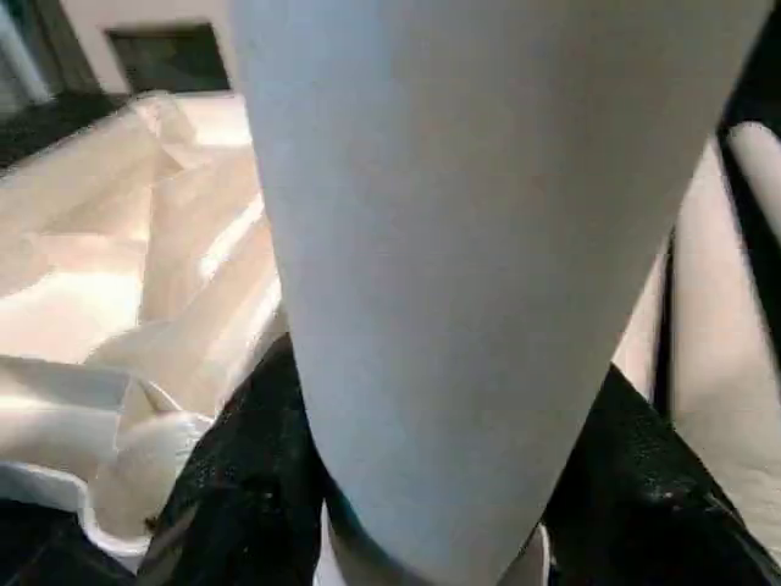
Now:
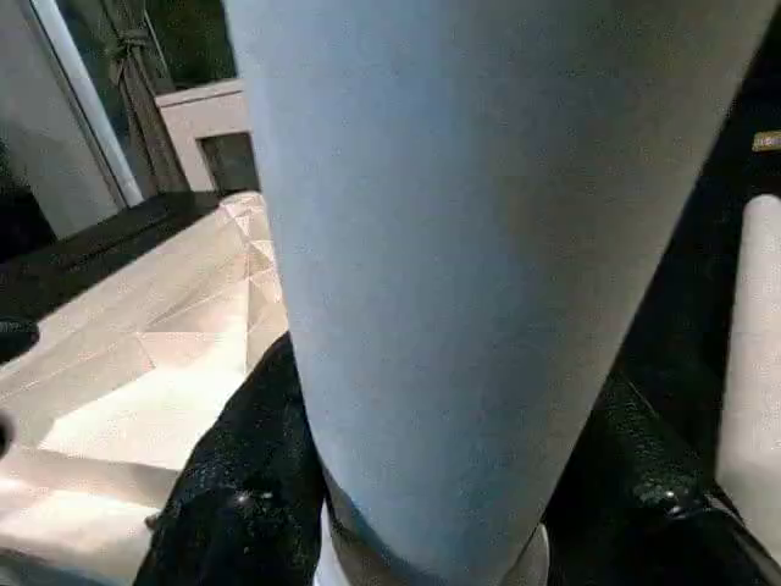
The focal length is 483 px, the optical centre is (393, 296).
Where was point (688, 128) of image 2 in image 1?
on the gripper
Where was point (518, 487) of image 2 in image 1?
on the gripper
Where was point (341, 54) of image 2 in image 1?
out of view
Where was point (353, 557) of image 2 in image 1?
on the gripper
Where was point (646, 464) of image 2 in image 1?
on the gripper
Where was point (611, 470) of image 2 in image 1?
on the gripper
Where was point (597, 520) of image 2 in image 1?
on the gripper
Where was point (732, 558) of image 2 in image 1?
on the gripper
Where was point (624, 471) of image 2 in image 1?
on the gripper
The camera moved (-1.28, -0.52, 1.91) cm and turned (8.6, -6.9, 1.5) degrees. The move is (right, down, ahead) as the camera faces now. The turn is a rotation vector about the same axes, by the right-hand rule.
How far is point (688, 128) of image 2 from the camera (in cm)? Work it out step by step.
In image 1: it moves with the camera, so can't triangulate
Depth ≈ 4.1 cm
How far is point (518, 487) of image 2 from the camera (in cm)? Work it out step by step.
In image 1: it moves with the camera, so can't triangulate
Depth ≈ 6.7 cm
